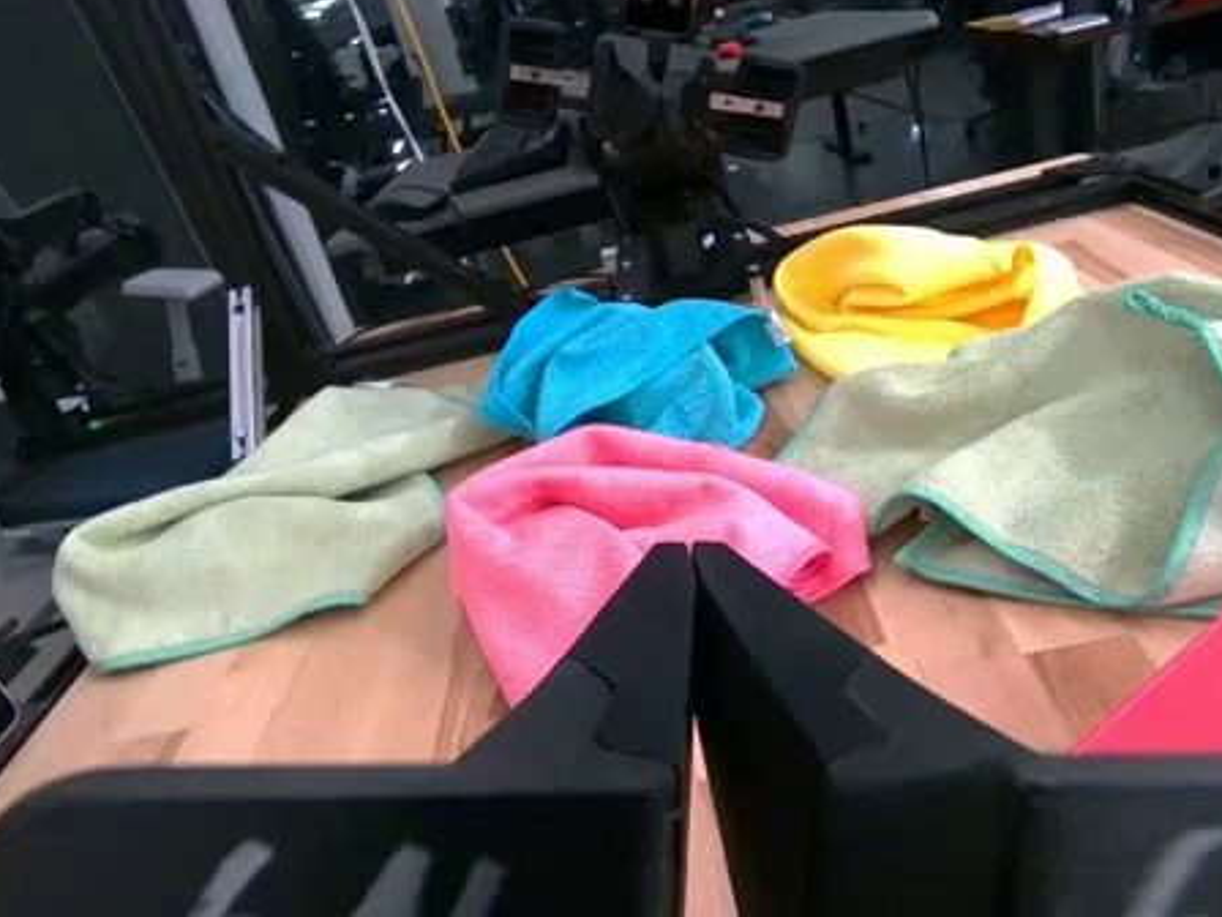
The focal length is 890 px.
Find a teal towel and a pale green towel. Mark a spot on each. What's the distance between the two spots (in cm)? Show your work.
Teal towel: pixel (656, 369), depth ≈ 53.2 cm
Pale green towel: pixel (1133, 440), depth ≈ 37.4 cm
Gap in the image plane ≈ 20.0 cm
Depth gap = 53.2 - 37.4 = 15.8 cm
Straight-line distance = √(gap in the image plane² + depth gap²) = √(20.0² + 15.8²) = 25.5 cm
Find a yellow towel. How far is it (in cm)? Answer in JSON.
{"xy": [890, 293], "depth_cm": 56.3}
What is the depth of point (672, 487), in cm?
41.1
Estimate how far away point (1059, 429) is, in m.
0.388
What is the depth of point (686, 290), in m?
0.723
